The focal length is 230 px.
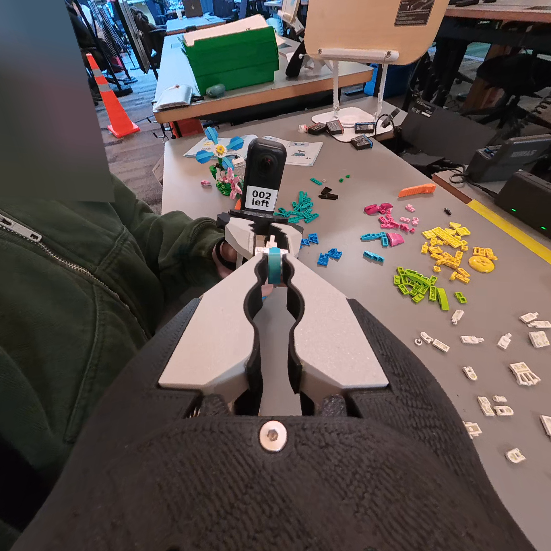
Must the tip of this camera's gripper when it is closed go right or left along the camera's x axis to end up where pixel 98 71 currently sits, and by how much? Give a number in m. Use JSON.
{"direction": "left", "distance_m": 1.832}

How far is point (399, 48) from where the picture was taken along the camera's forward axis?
1.701 feet

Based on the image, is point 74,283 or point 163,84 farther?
point 163,84

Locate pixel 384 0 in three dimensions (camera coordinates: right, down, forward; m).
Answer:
(0.236, -0.597, 0.502)

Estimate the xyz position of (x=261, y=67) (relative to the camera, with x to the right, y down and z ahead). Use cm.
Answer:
(-4.8, -69.1, 76.6)

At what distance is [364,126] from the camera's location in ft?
2.140

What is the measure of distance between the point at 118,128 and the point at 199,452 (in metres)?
3.773

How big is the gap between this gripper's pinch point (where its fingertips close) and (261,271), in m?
0.034

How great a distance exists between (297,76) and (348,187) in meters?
0.595

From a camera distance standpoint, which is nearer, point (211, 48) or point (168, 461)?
point (168, 461)

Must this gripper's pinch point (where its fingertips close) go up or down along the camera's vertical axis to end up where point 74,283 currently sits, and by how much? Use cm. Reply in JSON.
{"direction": "down", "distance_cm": 2.1}

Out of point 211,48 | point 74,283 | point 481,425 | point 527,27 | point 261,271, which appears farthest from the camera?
point 527,27

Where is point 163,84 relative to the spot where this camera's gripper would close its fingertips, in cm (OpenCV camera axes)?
(-45.8, -77.0, 79.5)

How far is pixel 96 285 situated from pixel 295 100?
910 millimetres

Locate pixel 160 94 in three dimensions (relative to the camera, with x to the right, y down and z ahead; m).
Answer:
(-0.417, -0.656, 0.838)

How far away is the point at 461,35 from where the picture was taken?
150.1 centimetres

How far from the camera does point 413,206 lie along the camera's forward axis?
0.445 meters

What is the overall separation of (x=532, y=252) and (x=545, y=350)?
0.554ft

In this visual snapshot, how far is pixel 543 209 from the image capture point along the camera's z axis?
1.184ft

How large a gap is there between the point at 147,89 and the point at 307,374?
5.683m

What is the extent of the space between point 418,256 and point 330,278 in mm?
146

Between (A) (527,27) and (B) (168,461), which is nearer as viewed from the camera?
(B) (168,461)

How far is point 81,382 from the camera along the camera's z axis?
17.0cm

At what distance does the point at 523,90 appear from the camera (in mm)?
1620

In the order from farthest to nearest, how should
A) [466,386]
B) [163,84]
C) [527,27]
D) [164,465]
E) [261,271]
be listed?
[527,27] → [163,84] → [466,386] → [261,271] → [164,465]

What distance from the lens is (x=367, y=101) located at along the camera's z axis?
2.659 ft

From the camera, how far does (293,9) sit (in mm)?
798
